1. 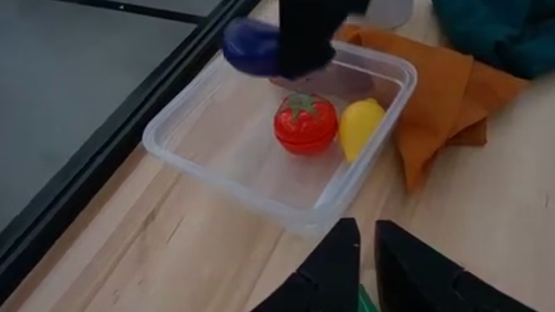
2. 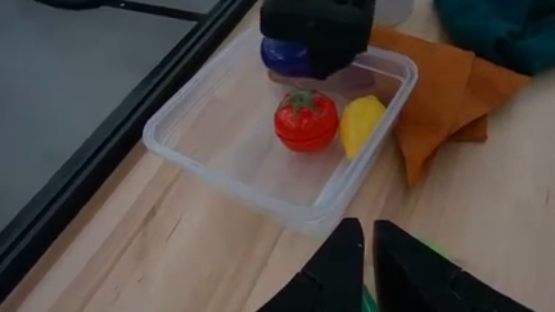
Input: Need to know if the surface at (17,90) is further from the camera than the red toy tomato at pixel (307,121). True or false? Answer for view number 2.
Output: true
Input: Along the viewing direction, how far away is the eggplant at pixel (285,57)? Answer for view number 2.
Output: 13.2 inches
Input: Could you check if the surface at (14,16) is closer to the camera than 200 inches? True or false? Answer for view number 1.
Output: true
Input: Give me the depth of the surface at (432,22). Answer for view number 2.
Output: 18.1 inches
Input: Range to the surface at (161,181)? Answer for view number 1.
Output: 15.4 inches
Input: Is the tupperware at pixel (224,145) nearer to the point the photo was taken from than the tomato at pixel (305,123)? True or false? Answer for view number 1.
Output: false
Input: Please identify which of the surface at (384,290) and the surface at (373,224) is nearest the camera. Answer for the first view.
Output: the surface at (384,290)
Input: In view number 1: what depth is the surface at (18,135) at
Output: 78.7 inches
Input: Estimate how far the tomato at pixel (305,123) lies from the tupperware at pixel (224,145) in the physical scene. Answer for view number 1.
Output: 3.9 inches
